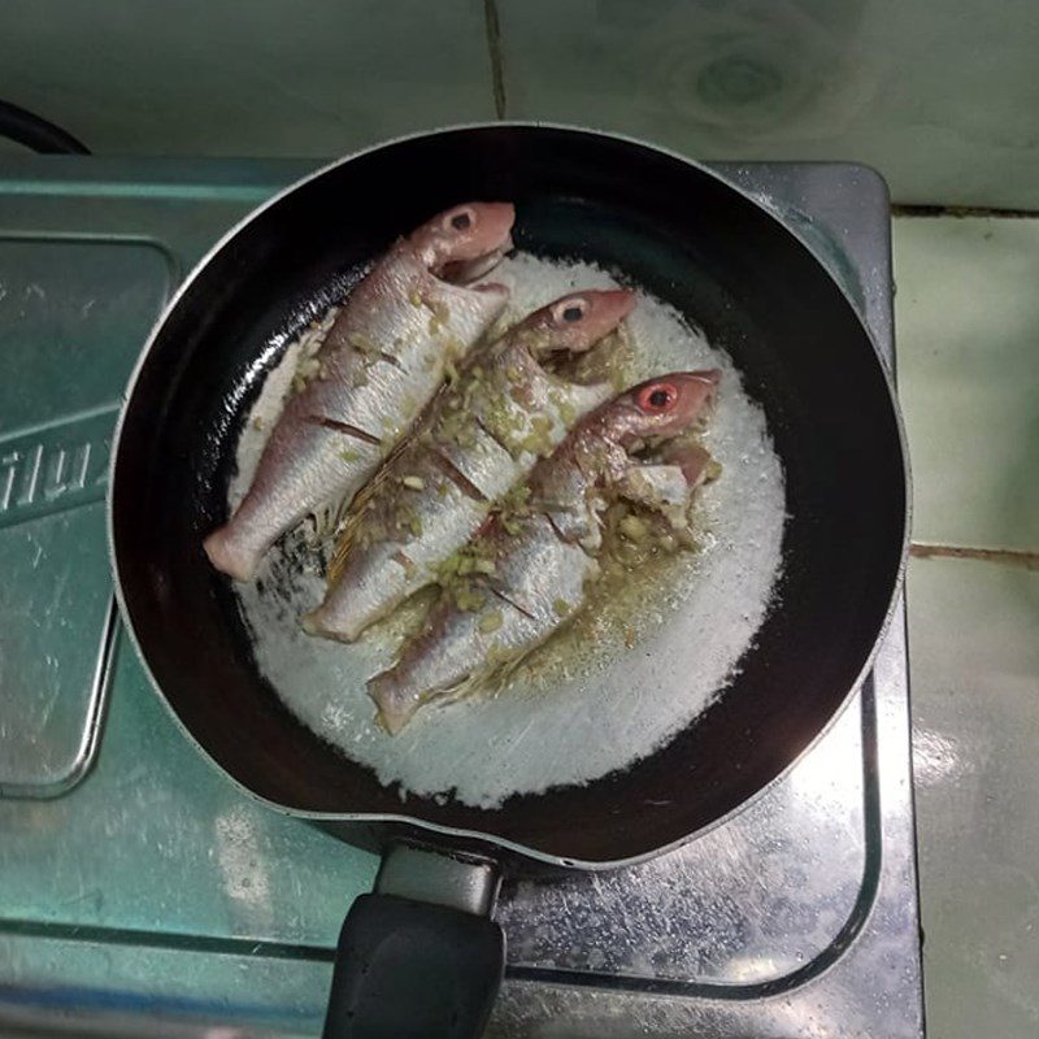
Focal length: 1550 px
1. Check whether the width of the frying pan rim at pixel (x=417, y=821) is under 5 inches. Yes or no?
No
